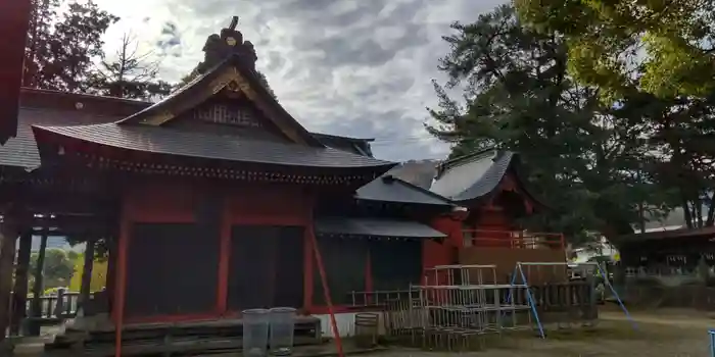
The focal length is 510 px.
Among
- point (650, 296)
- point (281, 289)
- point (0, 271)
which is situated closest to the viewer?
point (0, 271)

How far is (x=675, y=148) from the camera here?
2527cm

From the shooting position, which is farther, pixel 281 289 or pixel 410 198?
pixel 410 198

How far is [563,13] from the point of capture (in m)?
6.82

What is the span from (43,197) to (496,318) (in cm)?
993

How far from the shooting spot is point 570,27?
6945 mm

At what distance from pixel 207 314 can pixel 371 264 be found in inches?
172

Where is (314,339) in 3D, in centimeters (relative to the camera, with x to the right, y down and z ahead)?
(-94, 348, 1105)

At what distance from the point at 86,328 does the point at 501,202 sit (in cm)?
1206

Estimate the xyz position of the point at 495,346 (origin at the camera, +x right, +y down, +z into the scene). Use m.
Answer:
(3.11, 3.77, 11.49)

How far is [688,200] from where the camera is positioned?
88.8 feet

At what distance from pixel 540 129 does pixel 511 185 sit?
997 cm

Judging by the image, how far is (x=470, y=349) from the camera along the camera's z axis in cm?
1096

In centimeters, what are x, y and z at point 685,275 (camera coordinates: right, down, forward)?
(1481, 440, 2308)

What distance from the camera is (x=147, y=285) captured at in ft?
33.9

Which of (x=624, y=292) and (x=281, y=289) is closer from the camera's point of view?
(x=281, y=289)

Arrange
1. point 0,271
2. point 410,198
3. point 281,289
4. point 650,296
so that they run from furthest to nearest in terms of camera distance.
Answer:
point 650,296 → point 410,198 → point 281,289 → point 0,271

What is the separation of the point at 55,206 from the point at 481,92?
2185 centimetres

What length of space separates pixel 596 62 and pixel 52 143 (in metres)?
8.86

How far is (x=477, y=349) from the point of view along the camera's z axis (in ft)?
36.0

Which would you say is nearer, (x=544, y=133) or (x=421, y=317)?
(x=421, y=317)

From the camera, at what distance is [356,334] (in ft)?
40.5

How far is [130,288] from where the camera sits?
10.2 meters
